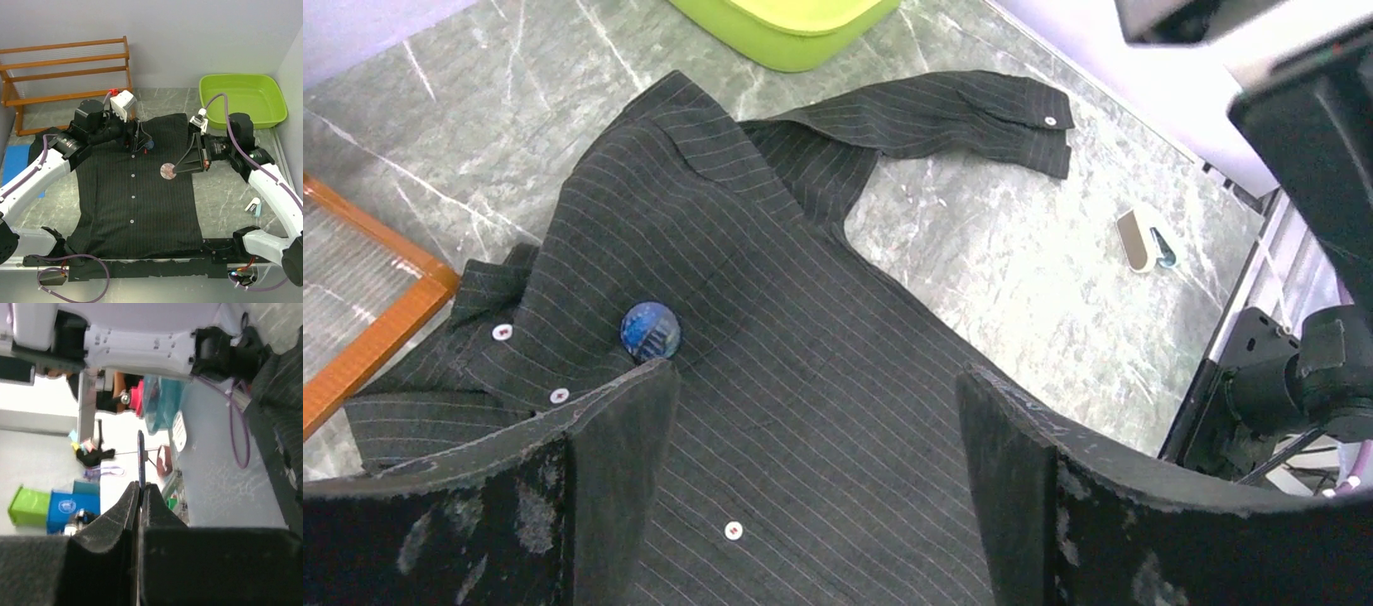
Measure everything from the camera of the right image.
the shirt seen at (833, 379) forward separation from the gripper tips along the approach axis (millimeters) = 137
